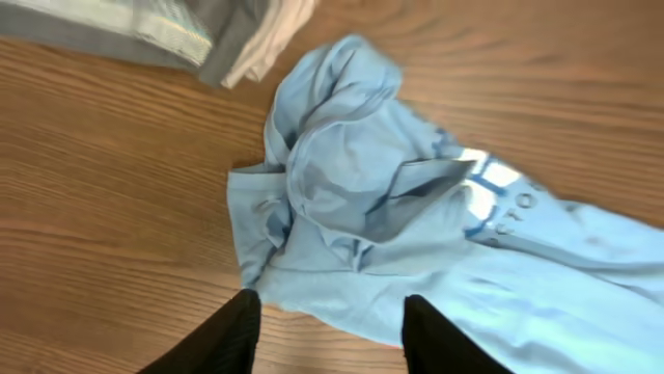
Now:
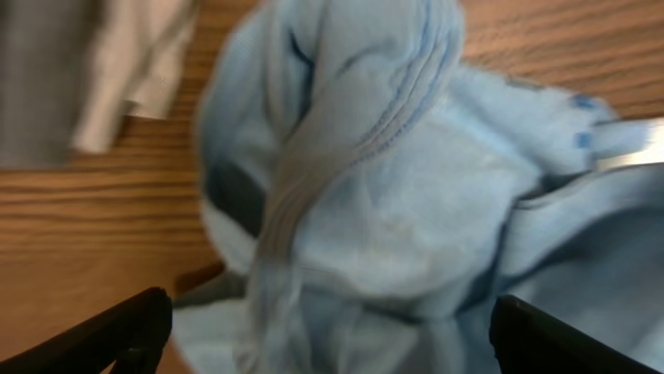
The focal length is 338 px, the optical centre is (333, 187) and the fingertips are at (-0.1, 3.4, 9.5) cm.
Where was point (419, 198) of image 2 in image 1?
[364, 147]
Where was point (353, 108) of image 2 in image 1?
[348, 103]
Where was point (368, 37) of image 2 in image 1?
[361, 77]
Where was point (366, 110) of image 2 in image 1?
[352, 105]
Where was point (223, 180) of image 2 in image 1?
[279, 118]
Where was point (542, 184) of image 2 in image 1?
[415, 160]
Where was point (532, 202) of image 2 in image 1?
[408, 164]
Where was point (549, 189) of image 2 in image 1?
[417, 162]
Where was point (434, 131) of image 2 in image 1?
[376, 123]
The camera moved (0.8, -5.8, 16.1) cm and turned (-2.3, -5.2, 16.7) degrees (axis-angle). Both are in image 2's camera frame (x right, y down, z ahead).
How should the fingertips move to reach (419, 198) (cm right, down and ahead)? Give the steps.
Same point in image 1: (364, 147)
Lens distortion: small
With the camera's turn undone = (364, 147) rotated by (2.3, 5.2, -16.7) degrees = (380, 121)
Disparity in y = 121 - 198 = -77 px
Pixels from centre = 121 - 187 = -66 px
Depth = (focal length * move down - pixels from centre * move ahead) / disparity = (338 * (-5.8) - (-66) * 16.1) / (-77) = (-1960.4 - (-1062.6)) / (-77) = -897.8 / (-77) = 11.7 cm
Right of the camera = (x - centre x) * depth / focal length = (419 - 333) * 11.7 / 338 = 3.0 cm
Down from the camera = (y - centre y) * depth / focal length = (198 - 187) * 11.7 / 338 = 0.4 cm
Offset = (right, down, depth) - fingertips = (3.0, 0.4, 11.7) - (-0.1, 3.4, 9.5) = (3.1, -3.0, 2.2) cm
Between the fingers? no
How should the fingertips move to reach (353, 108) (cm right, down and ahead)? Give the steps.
Same point in image 1: (348, 103)
Lens distortion: small
With the camera's turn undone = (348, 103) rotated by (2.3, 5.2, -16.7) degrees = (352, 83)
Disparity in y = 83 - 108 = -25 px
Pixels from centre = 83 - 187 = -104 px
Depth = (focal length * move down - pixels from centre * move ahead) / disparity = (338 * (-5.8) - (-104) * 16.1) / (-25) = (-1960.4 - (-1674.4)) / (-25) = -286 / (-25) = 11.4 cm
Right of the camera = (x - centre x) * depth / focal length = (353 - 333) * 11.4 / 338 = 0.7 cm
Down from the camera = (y - centre y) * depth / focal length = (108 - 187) * 11.4 / 338 = -2.7 cm
Offset = (right, down, depth) - fingertips = (0.7, -2.7, 11.4) - (-0.1, 3.4, 9.5) = (0.8, -6.1, 1.9) cm
Between the fingers? no
